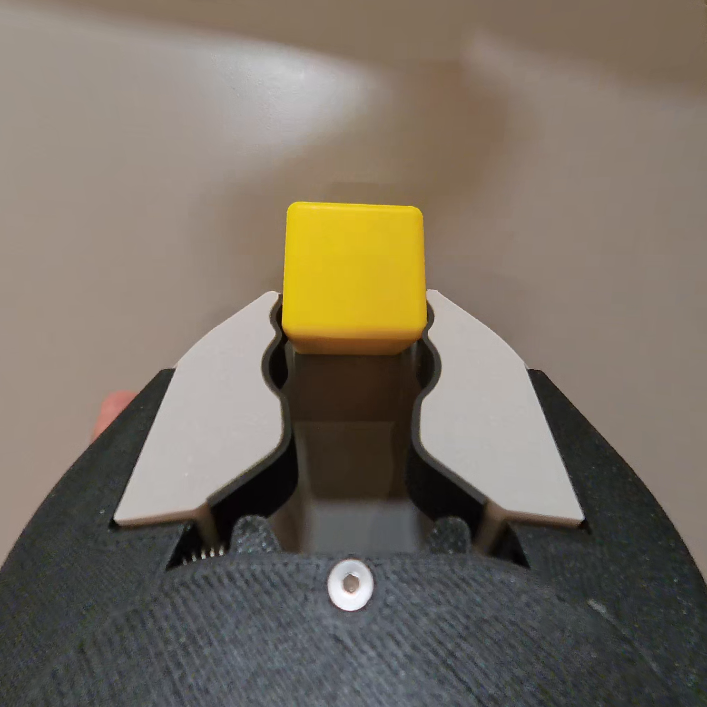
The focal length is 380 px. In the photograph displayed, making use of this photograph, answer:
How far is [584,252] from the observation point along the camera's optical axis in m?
0.160

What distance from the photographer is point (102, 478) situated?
0.229 feet

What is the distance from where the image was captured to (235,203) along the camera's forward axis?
0.153 m

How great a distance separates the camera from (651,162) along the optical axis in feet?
0.550

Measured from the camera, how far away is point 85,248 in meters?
0.147

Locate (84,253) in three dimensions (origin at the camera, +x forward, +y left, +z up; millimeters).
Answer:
(147, 104, 40)

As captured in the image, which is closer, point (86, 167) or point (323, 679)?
point (323, 679)

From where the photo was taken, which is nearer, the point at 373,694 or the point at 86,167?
the point at 373,694

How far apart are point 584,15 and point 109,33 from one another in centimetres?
22.6

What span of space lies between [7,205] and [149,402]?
131mm

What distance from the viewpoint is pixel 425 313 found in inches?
4.32

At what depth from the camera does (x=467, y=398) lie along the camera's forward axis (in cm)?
8.5

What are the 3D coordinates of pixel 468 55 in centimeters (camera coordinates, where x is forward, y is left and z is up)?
(16.9, -5.5, 14.2)

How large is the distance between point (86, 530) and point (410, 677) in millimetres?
51

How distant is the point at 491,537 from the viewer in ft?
0.221

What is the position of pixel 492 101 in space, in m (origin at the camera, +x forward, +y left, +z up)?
(0.167, -0.065, 0.118)

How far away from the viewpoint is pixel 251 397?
85 millimetres

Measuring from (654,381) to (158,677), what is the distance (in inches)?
7.16

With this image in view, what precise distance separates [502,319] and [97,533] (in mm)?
143

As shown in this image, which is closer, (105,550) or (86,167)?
(105,550)

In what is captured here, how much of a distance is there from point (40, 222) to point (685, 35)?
1.018 feet
